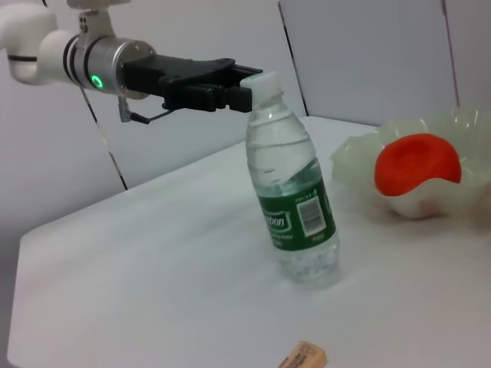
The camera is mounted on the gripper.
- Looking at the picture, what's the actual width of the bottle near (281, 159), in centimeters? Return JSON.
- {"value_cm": 5.8}
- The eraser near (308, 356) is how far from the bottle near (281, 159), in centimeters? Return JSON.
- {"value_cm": 15.1}
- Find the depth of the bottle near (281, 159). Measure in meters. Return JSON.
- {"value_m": 0.379}
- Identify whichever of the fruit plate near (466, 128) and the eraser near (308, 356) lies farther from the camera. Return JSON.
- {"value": "fruit plate"}
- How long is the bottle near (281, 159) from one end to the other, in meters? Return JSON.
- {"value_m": 0.198}
